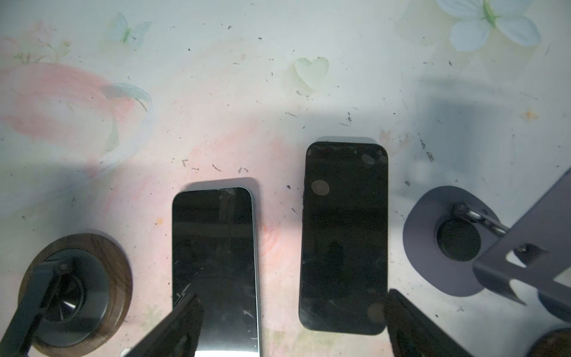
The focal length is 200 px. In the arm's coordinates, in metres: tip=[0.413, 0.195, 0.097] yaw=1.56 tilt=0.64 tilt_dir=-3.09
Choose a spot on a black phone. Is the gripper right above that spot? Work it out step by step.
Black phone: pixel (343, 238)
Going straight down, the gripper lands at: (292, 266)
Offset right in the picture ≈ 0.043 m
Offset up in the picture ≈ 0.022 m
Picture right, in the arm's axes = (cos(yaw), sin(yaw)) = (cos(1.56), sin(1.56)) = (0.011, 1.000)
Picture up, in the arm's axes = (-sin(yaw), cos(yaw)) = (-1.000, 0.011)
Move = offset right × picture right + offset up × picture up = 0.043 × (0.011, 1.000) + 0.022 × (-1.000, 0.011) = (-0.022, 0.043) m
Target = tip + move = (0.413, 0.195) + (-0.022, 0.043) = (0.391, 0.238) m
Length of the move = √((-0.022)² + 0.043²) = 0.048 m
Lined up (within 0.02 m)? 0.048 ≥ 0.02, so no
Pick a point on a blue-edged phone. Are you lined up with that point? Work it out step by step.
Blue-edged phone: pixel (216, 262)
Going straight down, the gripper lands at: (292, 266)
Offset right in the picture ≈ -0.065 m
Offset up in the picture ≈ 0.004 m
Picture right, in the arm's axes = (cos(yaw), sin(yaw)) = (cos(1.56), sin(1.56)) = (0.011, 1.000)
Picture up, in the arm's axes = (-sin(yaw), cos(yaw)) = (-1.000, 0.011)
Move = offset right × picture right + offset up × picture up = -0.065 × (0.011, 1.000) + 0.004 × (-1.000, 0.011) = (-0.005, -0.065) m
Target = tip + move = (0.413, 0.195) + (-0.005, -0.065) = (0.408, 0.130) m
Length of the move = √((-0.005)² + (-0.065)²) = 0.065 m
Lined up (within 0.02 m)? 0.065 ≥ 0.02, so no
